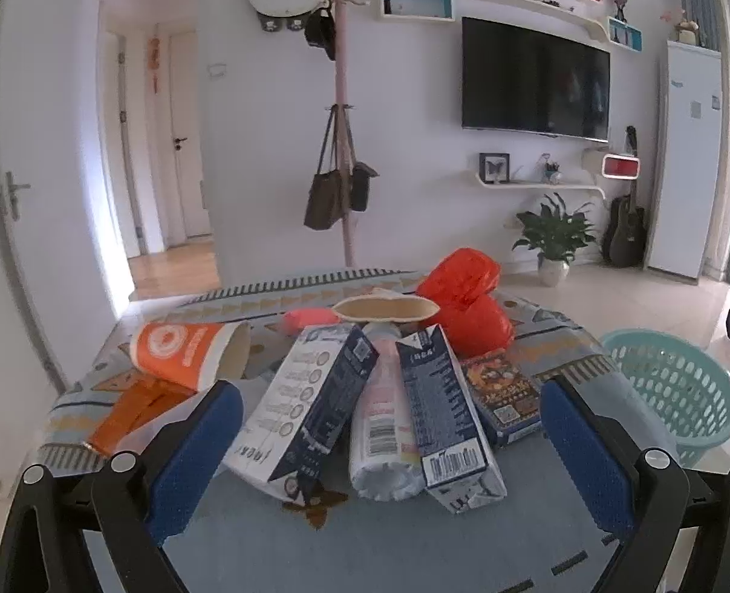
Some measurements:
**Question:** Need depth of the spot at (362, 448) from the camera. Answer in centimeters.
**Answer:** approx. 22.2 cm

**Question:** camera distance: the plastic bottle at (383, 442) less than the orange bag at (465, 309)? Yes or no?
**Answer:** yes

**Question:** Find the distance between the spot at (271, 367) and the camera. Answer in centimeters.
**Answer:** approx. 36.1 cm

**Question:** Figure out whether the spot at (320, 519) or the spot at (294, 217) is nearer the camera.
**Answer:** the spot at (320, 519)

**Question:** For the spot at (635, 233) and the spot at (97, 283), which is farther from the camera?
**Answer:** the spot at (635, 233)

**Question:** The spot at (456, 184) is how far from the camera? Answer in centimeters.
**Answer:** approx. 195.1 cm

